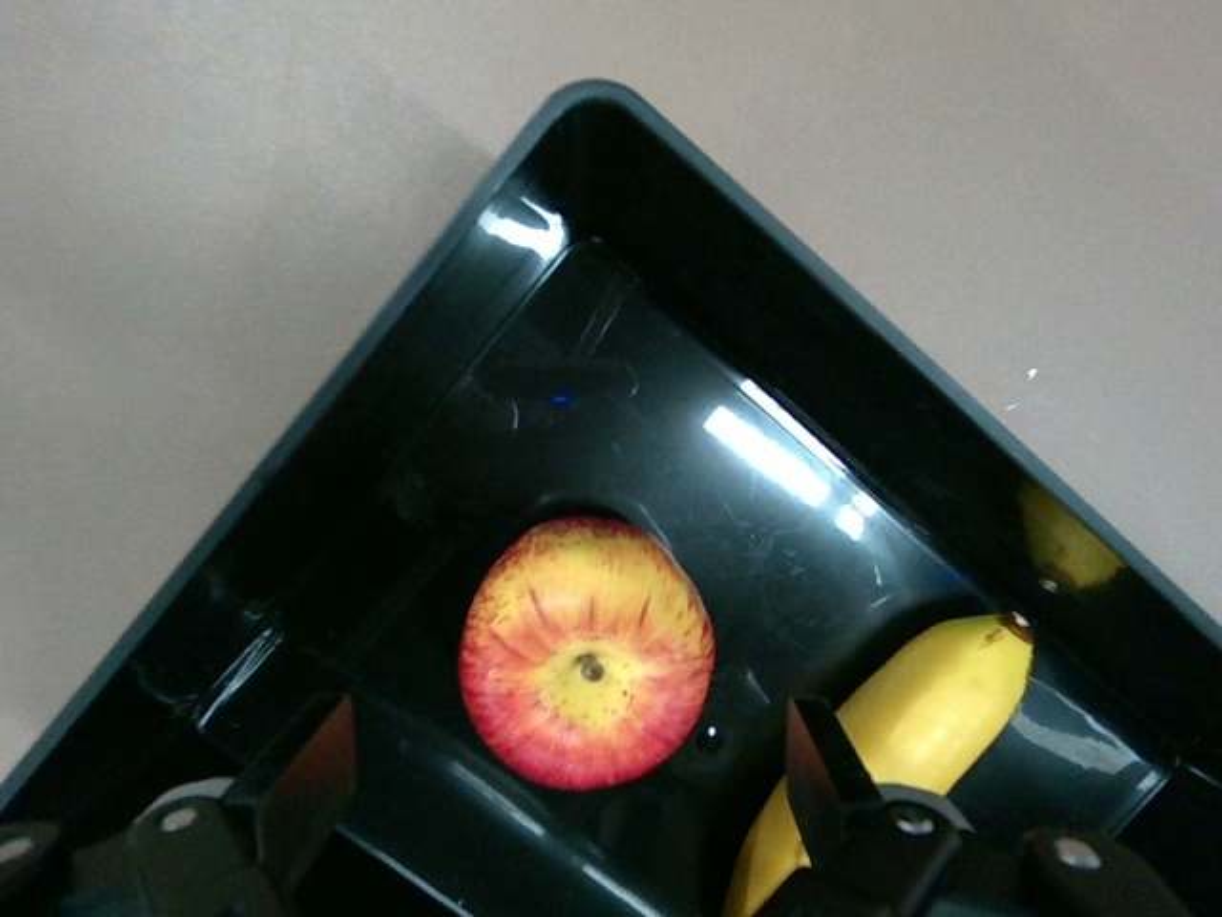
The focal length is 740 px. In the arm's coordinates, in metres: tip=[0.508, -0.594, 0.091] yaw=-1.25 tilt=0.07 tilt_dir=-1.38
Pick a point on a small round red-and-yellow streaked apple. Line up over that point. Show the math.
Small round red-and-yellow streaked apple: at (587, 635)
Going straight down, the gripper lands at: (570, 693)
Error right in the picture ≈ 0.005 m
Error up in the picture ≈ 0.016 m
Picture right, in the arm's axes = (cos(yaw), sin(yaw)) = (cos(-1.25), sin(-1.25)) = (0.315, -0.949)
Picture up, in the arm's axes = (-sin(yaw), cos(yaw)) = (0.949, 0.315)
Move = error right × picture right + error up × picture up = 0.005 × (0.315, -0.949) + 0.016 × (0.949, 0.315) = (0.017, 0.000) m
Target = tip + move = (0.508, -0.594) + (0.017, 0.000) = (0.525, -0.594) m
Distance to move = √(0.017² + 0.000²) = 0.017 m
Lined up before moving (within 0.02 m)? 0.017 < 0.02, so yes
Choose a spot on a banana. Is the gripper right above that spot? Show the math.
Banana: at (927, 715)
Going straight down, the gripper lands at: (570, 693)
Error right in the picture ≈ 0.113 m
Error up in the picture ≈ -0.025 m
Picture right, in the arm's axes = (cos(yaw), sin(yaw)) = (cos(-1.25), sin(-1.25)) = (0.315, -0.949)
Picture up, in the arm's axes = (-sin(yaw), cos(yaw)) = (0.949, 0.315)
Move = error right × picture right + error up × picture up = 0.113 × (0.315, -0.949) + (-0.025) × (0.949, 0.315) = (0.012, -0.115) m
Target = tip + move = (0.508, -0.594) + (0.012, -0.115) = (0.520, -0.709) m
Distance to move = √(0.012² + (-0.115)²) = 0.116 m
Lined up (within 0.02 m)? 0.116 ≥ 0.02, so no
